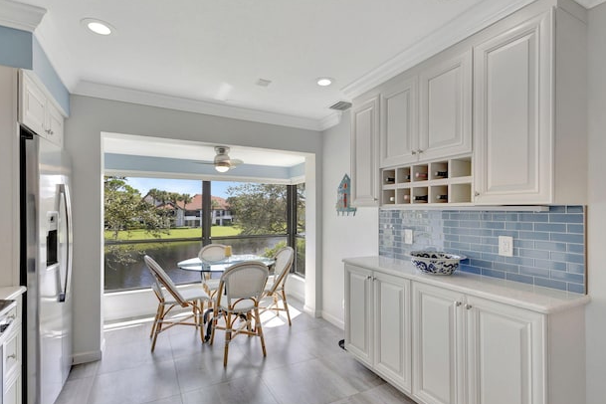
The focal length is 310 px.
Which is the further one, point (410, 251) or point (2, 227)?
point (410, 251)

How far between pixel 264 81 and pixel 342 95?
0.87m

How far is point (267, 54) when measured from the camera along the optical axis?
2398 mm

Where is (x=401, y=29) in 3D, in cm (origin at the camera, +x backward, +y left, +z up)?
(-208, -65, 115)

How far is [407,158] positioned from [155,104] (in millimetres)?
2527

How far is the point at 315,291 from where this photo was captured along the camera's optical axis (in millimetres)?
4248

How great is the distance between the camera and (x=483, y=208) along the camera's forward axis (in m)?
2.12

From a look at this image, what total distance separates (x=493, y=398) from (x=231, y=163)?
348cm

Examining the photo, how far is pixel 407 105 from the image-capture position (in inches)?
96.4

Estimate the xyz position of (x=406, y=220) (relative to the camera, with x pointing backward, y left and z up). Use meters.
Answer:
(-2.94, -0.96, -0.17)

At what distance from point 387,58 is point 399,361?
7.67 feet

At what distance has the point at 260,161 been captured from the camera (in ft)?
18.2

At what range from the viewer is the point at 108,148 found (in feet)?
14.5

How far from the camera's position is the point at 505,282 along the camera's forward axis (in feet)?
6.74

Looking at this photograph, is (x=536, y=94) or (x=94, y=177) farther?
(x=94, y=177)

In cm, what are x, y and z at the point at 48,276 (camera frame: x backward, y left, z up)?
(-211, 172, -50)

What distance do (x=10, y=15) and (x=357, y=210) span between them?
319 cm

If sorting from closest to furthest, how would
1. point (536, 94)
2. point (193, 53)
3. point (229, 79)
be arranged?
1. point (536, 94)
2. point (193, 53)
3. point (229, 79)

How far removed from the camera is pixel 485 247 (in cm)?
225

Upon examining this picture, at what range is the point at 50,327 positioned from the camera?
2164 mm

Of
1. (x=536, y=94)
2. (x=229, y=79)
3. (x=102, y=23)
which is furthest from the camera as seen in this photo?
(x=229, y=79)

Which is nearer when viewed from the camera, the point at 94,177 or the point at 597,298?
the point at 597,298

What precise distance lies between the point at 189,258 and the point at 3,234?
3538 mm
